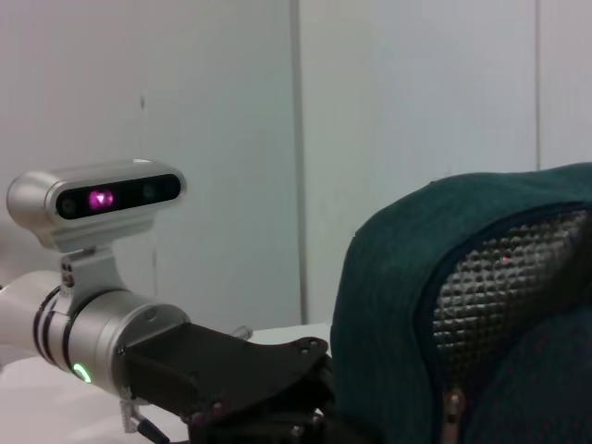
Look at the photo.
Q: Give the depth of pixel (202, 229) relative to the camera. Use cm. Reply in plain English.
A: From the lens, pixel (202, 229) is about 115.5 centimetres away.
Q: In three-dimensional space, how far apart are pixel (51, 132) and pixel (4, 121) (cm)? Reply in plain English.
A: Pixel (4, 121) lies at a distance from pixel (51, 132) of about 8.1 centimetres.
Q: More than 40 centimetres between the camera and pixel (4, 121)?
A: yes
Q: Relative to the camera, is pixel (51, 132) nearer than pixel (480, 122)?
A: no
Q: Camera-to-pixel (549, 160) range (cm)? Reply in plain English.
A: From the viewpoint of this photo, pixel (549, 160) is 55.9 centimetres away.
